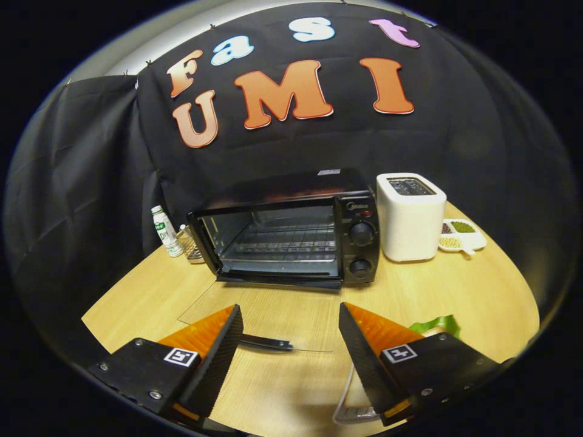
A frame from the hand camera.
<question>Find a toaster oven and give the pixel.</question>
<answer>(x=288, y=233)</answer>
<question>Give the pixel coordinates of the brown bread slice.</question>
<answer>not in the image</answer>
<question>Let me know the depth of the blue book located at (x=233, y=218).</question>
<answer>not in the image</answer>
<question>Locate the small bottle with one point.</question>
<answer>(x=164, y=230)</answer>
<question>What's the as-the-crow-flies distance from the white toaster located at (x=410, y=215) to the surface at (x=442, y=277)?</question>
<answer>0.155m</answer>
